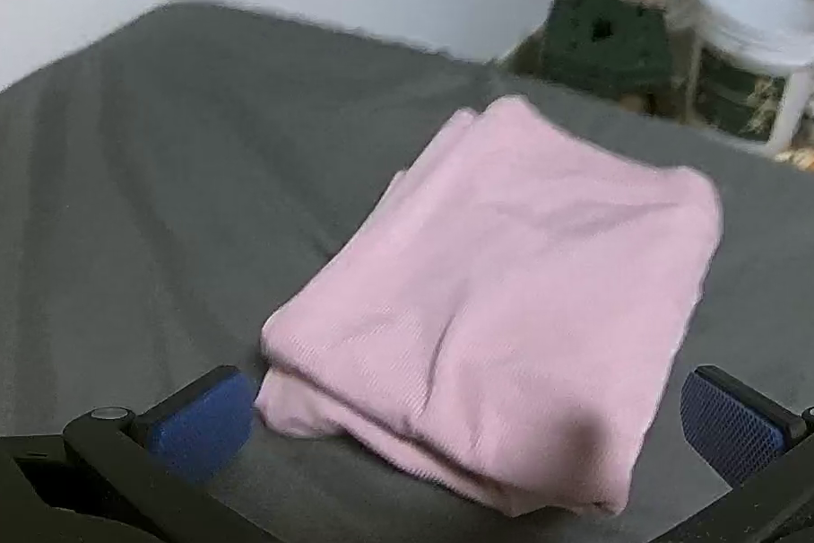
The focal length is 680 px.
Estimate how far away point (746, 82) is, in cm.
102.8
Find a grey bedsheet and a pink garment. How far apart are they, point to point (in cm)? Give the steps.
Grey bedsheet: pixel (107, 233), depth ≈ 31.7 cm
Pink garment: pixel (495, 331), depth ≈ 23.9 cm
Offset in the image plane ≈ 19.7 cm
Depth offset = 31.7 - 23.9 = 7.8 cm
Total distance = √(offset in the image plane² + depth offset²) = √(19.7² + 7.8²) = 21.2 cm
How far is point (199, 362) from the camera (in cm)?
26.1
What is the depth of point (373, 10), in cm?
84.1
